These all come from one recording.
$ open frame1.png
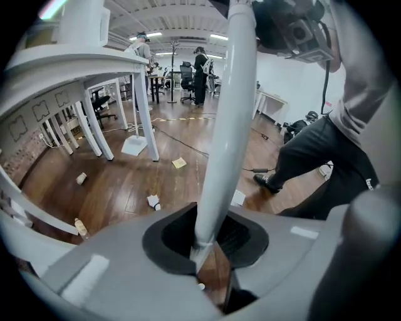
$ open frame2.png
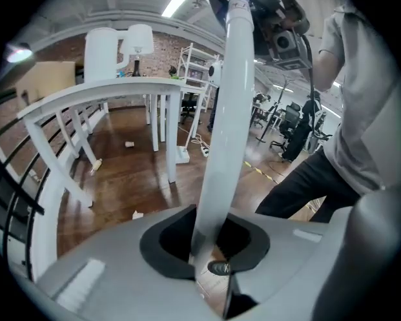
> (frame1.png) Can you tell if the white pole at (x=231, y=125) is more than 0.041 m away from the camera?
Yes
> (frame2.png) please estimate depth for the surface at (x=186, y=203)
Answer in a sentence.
Looking through the camera, the surface at (x=186, y=203) is about 0.73 m away.
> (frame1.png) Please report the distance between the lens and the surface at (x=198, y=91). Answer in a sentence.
The distance from the camera to the surface at (x=198, y=91) is 2.28 m.
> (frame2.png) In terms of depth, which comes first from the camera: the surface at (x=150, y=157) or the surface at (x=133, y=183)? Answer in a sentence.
Comparing the surface at (x=150, y=157) with the surface at (x=133, y=183), the nearer to the camera is the surface at (x=133, y=183).
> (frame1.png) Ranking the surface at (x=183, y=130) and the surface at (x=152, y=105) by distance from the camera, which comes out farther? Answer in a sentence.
Comparing how far the surface at (x=183, y=130) and the surface at (x=152, y=105) are from the camera, the farther is the surface at (x=152, y=105).
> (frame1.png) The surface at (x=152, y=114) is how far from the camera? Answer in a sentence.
Relative to the camera, the surface at (x=152, y=114) sits at a depth of 1.72 m.
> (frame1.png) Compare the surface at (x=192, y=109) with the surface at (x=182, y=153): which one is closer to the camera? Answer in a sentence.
Looking at the surface at (x=192, y=109) and the surface at (x=182, y=153), the camera sits closer to the surface at (x=182, y=153).
